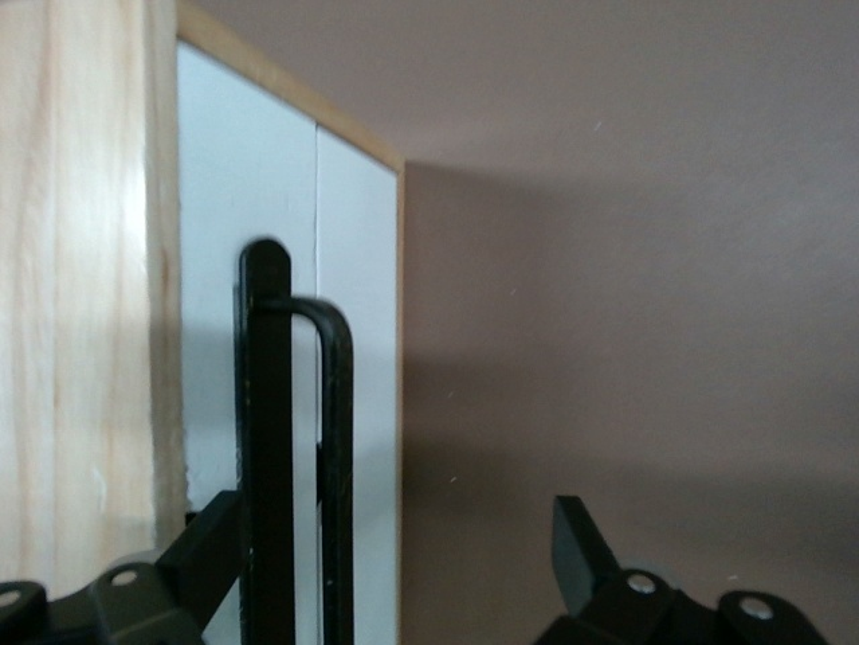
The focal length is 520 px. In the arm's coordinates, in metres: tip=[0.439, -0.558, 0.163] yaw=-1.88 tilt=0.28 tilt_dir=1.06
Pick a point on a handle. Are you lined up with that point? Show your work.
Handle: pixel (333, 458)
Spot straight below the gripper: (491, 417)
Error right in the picture: about -0.027 m
Error up in the picture: about 0.018 m, after correcting for the viewing angle (in raw pixels, the point is below the landing spot)
Picture right, in the arm's axes = (cos(yaw), sin(yaw)) = (cos(-1.88), sin(-1.88)) = (-0.304, -0.953)
Picture up, in the arm's axes = (-sin(yaw), cos(yaw)) = (0.953, -0.304)
Move = error right * picture right + error up * picture up = -0.027 * (-0.304, -0.953) + 0.018 * (0.953, -0.304) = (0.025, 0.020) m
New position = tip + move = (0.439, -0.558) + (0.025, 0.020) = (0.464, -0.538) m
Length of the move = sqrt(0.025^2 + 0.020^2) = 0.032 m
Lined up (within 0.02 m)? 0.032 >= 0.02, so no
